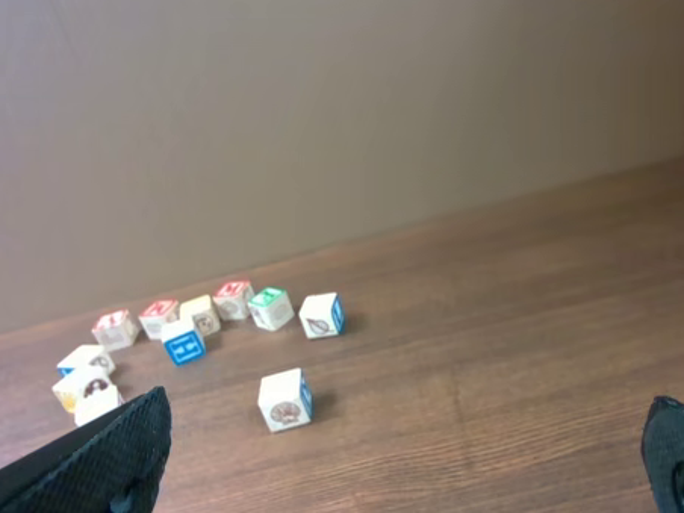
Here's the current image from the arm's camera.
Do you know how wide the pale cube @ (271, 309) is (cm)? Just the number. 4.1
